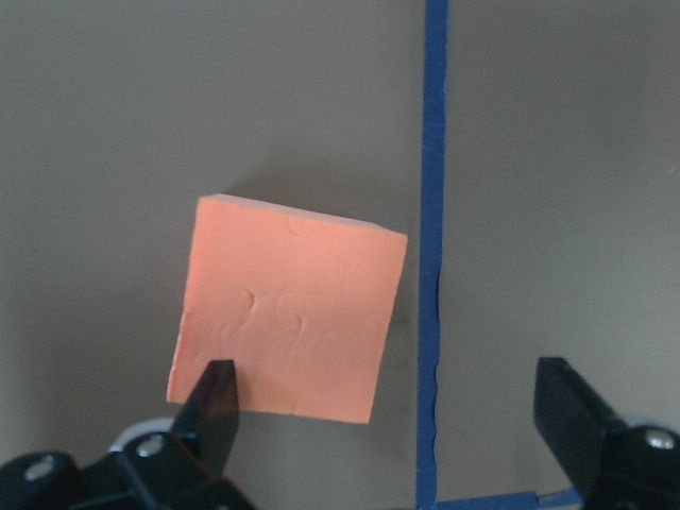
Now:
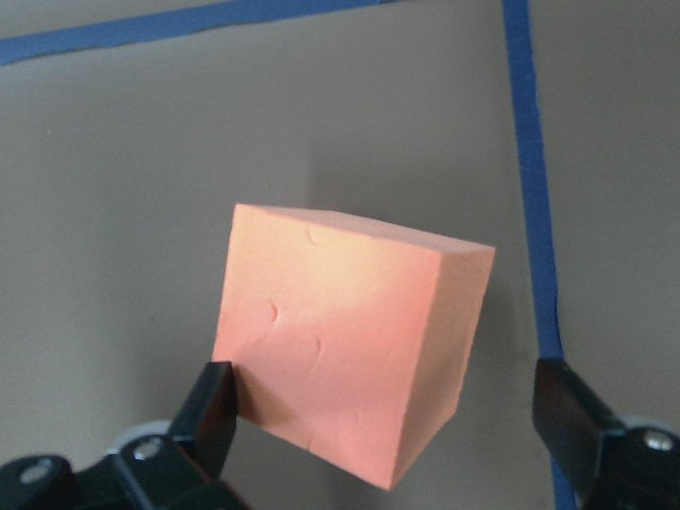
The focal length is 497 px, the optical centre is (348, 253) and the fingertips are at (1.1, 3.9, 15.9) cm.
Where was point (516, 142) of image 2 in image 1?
[422, 124]
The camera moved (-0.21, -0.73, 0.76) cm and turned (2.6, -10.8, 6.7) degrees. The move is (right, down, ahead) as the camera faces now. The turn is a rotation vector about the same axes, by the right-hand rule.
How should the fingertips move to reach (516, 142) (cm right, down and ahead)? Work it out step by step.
In image 1: (422, 124)
Lens distortion: small, but the point shifts too little to triangulate reliably
Estimated depth ≈ 19.0 cm
Right of the camera = (x - centre x) · depth / focal length = (516 - 348) · 19.0 / 497 = 6.4 cm
Down from the camera = (y - centre y) · depth / focal length = (142 - 253) · 19.0 / 497 = -4.2 cm
From the fingertips = (right, down, depth) - fingertips = (6.4, -4.2, 19.0) - (1.1, 3.9, 15.9) = (5.3, -8.1, 3.1) cm
Is that point where the fingertips would close? no
